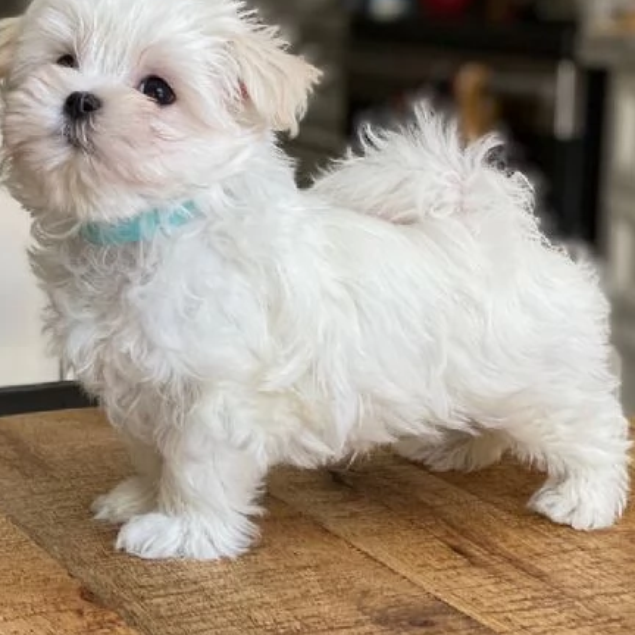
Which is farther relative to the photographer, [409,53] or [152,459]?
[409,53]

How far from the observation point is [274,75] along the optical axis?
102cm

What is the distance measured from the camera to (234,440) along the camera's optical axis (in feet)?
3.46

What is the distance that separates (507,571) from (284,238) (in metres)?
0.26

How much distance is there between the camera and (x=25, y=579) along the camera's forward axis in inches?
39.6

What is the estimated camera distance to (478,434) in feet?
4.04

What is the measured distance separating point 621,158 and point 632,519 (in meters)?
1.95

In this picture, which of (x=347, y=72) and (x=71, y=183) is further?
(x=347, y=72)

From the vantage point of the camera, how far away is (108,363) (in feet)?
3.47

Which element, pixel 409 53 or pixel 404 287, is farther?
pixel 409 53

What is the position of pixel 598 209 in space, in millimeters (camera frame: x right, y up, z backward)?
(545, 209, -3104)

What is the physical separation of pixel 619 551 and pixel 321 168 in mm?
384

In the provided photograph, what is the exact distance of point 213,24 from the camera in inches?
40.4

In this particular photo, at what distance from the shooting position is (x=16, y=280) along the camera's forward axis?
1.94 metres

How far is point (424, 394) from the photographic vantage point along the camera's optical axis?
1093mm

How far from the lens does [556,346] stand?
1.14 metres

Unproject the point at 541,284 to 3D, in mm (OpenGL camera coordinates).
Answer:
(159, 24, -1138)

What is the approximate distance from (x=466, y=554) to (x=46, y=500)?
31 centimetres

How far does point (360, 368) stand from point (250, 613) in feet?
0.62

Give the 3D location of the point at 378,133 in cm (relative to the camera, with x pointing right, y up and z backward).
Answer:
(5, 14, -122)

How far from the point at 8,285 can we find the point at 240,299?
944mm
